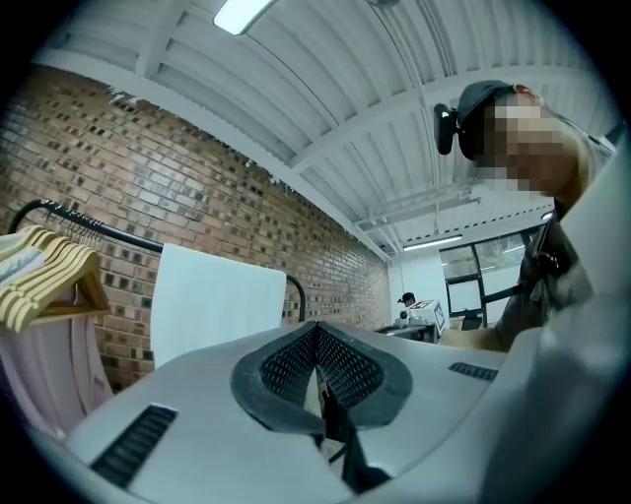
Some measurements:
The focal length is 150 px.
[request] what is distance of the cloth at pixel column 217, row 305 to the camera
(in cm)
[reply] Its depth is about 36.7 cm.
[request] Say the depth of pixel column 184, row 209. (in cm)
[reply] About 63.0 cm from the camera.
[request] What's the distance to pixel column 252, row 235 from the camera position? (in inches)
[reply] 37.2 in from the camera.
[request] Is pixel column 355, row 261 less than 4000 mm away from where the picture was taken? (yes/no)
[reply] yes
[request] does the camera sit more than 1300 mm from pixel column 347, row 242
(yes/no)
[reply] yes
